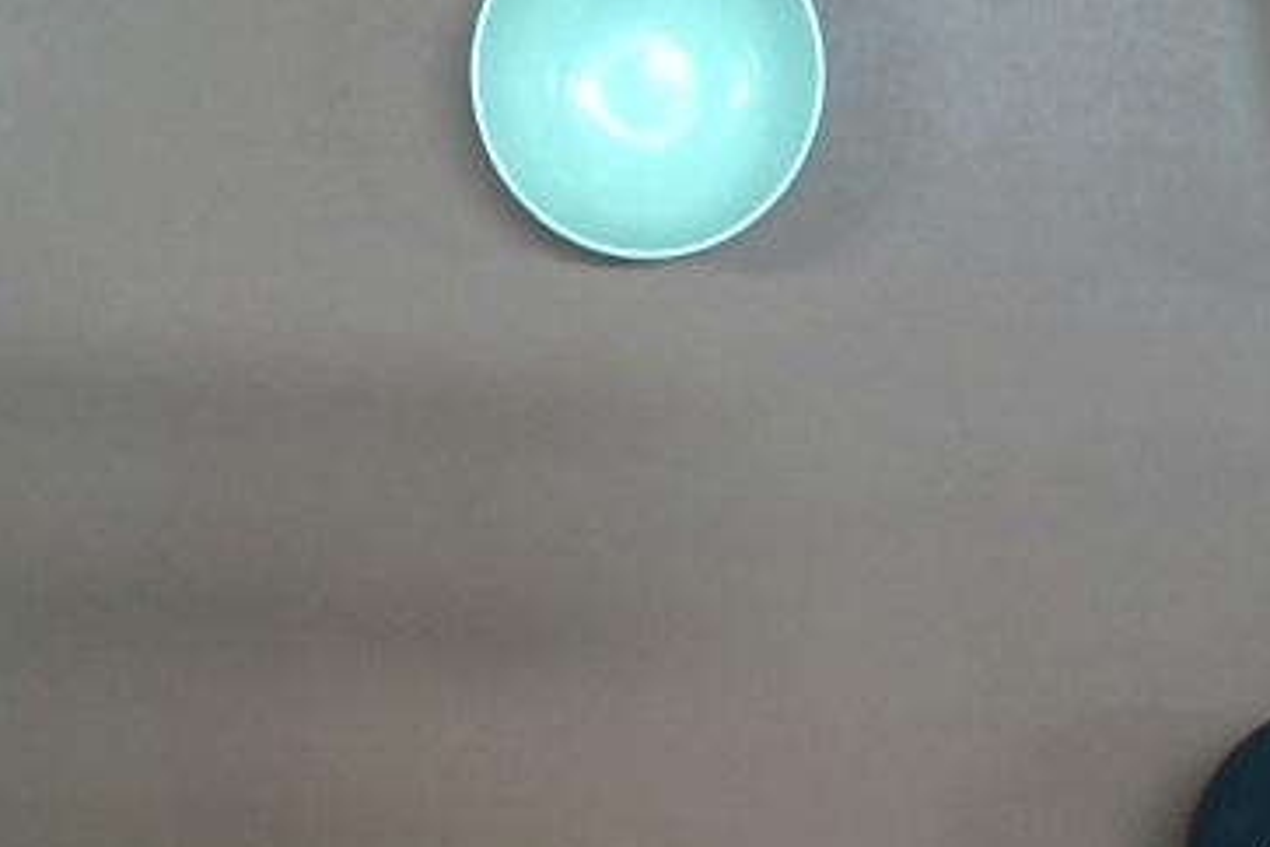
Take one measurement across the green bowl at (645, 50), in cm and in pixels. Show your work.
Actual size ≈ 13.9 cm
Edges: (474, 73), (823, 73)
Apparent size = 823 − 474 = 349 px
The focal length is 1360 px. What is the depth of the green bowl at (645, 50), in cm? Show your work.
Depth = focal length × actual size ÷ apparent size = 1360 × 13.9 ÷ 349 = 54.2 cm
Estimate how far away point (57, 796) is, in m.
0.650
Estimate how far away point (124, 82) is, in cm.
56.8
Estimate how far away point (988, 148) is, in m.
0.566
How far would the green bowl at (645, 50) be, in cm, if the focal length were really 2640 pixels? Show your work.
Depth = focal length × actual size ÷ apparent size = 2640 × 13.9 ÷ 349 = 105.1 cm
